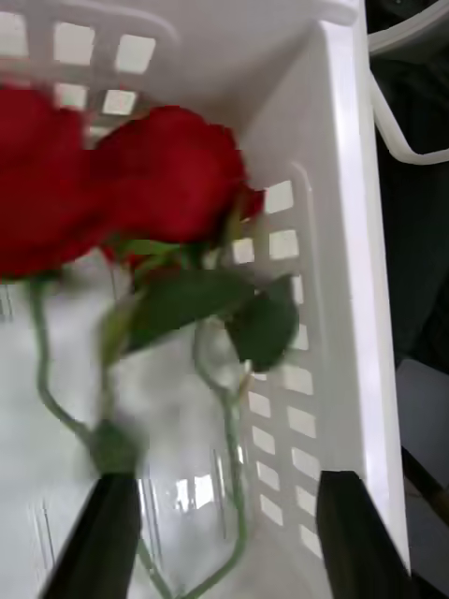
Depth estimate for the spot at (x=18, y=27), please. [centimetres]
14.3 cm.
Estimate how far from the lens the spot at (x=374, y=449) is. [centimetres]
That's 18.0 cm.
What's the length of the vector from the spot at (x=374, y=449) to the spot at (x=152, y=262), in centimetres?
Around 15.4 cm, point to point.
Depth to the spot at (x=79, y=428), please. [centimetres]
21.9 cm.
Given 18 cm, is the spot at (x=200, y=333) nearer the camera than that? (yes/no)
no
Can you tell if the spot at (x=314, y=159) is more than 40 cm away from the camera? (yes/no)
no
